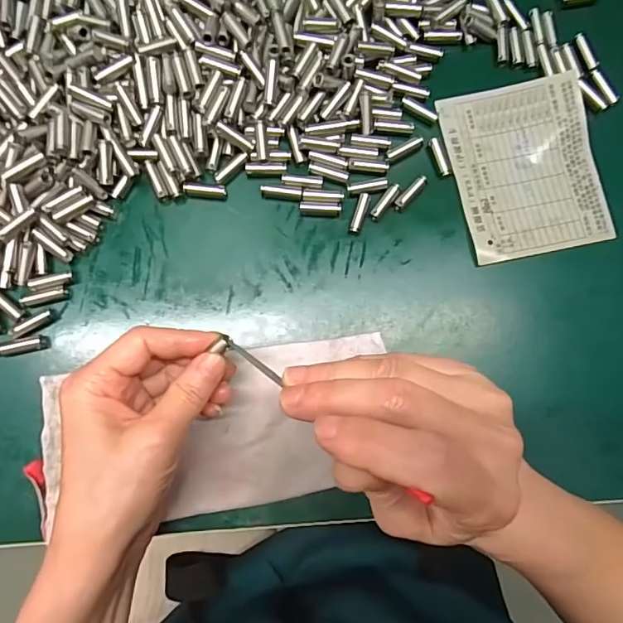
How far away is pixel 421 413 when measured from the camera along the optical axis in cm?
16.4

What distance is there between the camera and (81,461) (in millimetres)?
211

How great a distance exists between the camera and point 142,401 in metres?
0.251

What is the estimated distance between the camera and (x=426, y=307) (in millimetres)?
292

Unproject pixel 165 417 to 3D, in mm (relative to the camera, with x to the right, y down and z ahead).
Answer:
(-66, 48, 222)

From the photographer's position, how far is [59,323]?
0.282 metres

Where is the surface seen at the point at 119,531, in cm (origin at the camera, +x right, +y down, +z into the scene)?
(-8.2, 9.4, 20.8)

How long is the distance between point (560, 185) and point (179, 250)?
0.783 feet

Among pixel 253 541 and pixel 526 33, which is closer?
pixel 526 33

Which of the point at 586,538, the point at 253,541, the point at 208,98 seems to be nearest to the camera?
the point at 586,538

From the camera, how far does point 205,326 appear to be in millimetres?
285

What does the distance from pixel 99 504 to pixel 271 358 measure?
111 mm

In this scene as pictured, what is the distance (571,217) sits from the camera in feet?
0.987

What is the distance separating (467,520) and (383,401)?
47 mm

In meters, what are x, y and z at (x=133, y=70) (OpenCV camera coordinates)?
(-0.105, -0.143, 0.288)

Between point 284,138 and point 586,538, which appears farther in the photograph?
point 284,138

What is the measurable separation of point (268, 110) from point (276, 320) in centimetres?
12.5

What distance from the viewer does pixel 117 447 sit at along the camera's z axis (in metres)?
0.213

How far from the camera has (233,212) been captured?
29.5cm

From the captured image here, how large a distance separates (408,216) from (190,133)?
140 mm

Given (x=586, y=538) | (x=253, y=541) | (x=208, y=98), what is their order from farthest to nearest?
1. (x=253, y=541)
2. (x=208, y=98)
3. (x=586, y=538)

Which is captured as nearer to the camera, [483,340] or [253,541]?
[483,340]

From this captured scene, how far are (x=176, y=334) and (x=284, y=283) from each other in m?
0.077
